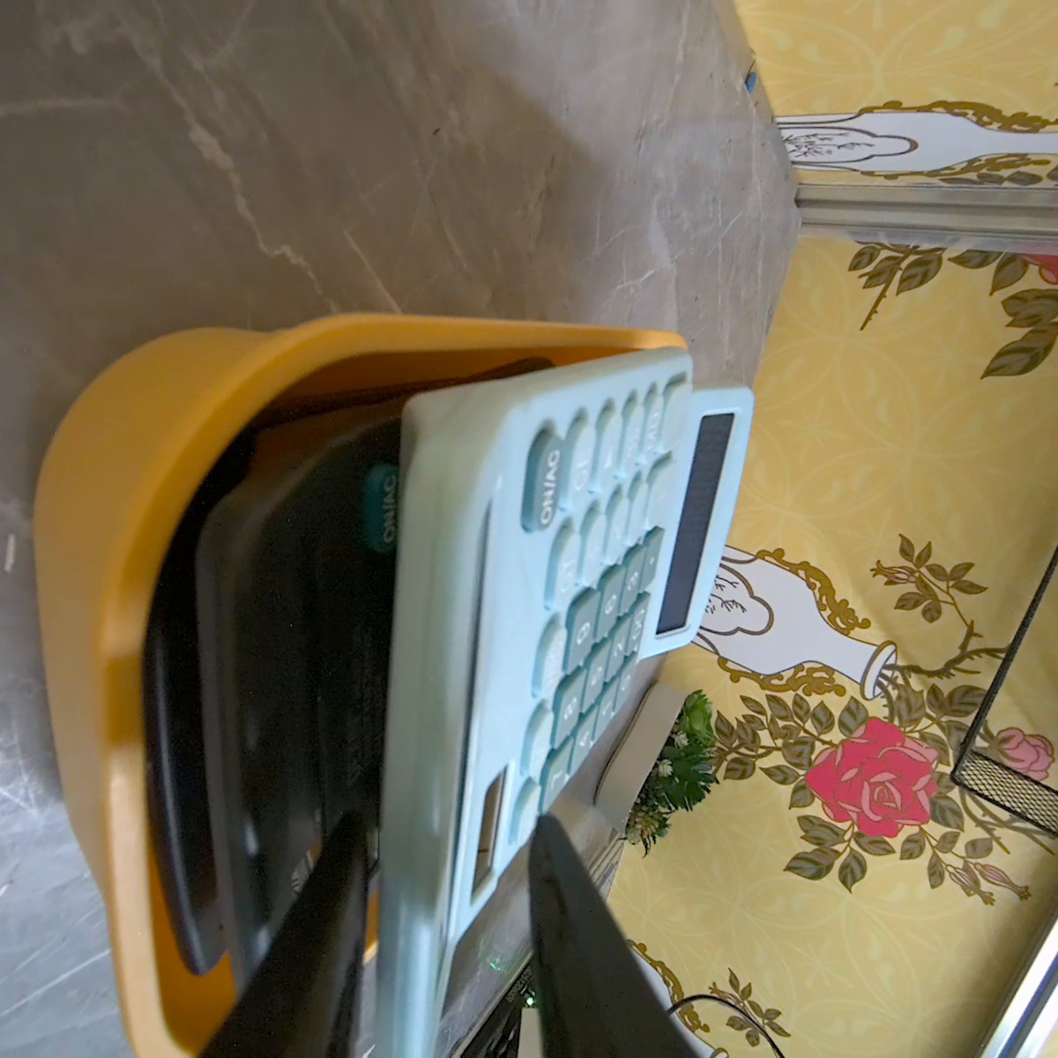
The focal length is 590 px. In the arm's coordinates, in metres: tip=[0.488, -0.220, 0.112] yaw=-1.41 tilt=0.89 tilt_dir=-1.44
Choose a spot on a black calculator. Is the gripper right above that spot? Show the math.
Black calculator: pixel (304, 640)
Spot straight below the gripper: (442, 848)
Offset right in the image ≈ -0.002 m
Offset up in the image ≈ 0.027 m
Image right, in the arm's axes = (cos(yaw), sin(yaw)) = (cos(-1.41), sin(-1.41)) = (0.160, -0.987)
Image up, in the arm's axes = (-sin(yaw), cos(yaw)) = (0.987, 0.160)
Move = offset right × image right + offset up × image up = -0.002 × (0.160, -0.987) + 0.027 × (0.987, 0.160) = (0.026, 0.006) m
Goal = tip + move = (0.488, -0.220) + (0.026, 0.006) = (0.514, -0.214) m
Length of the move = √(0.026² + 0.006²) = 0.027 m
Lined up (within 0.02 m)? 0.027 ≥ 0.02, so no
